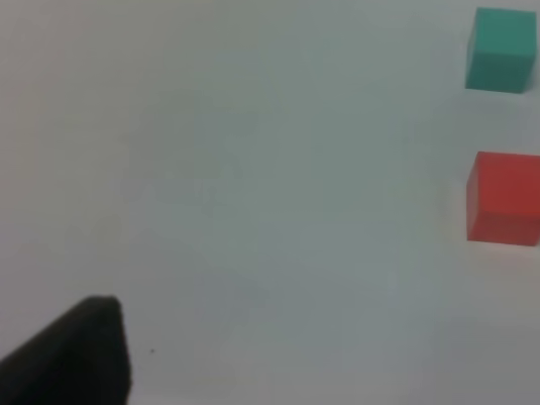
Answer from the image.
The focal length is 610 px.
Direction in the image for moving the teal cube near <503, 43> to the red cube near <508, 187>? Answer up or down.
Down
State whether the teal cube near <503, 43> appears to the right or left of the fingertips in the image.
Right
Which horizontal direction must the red cube near <508, 187> itself travel to be centred in the picture?
Left
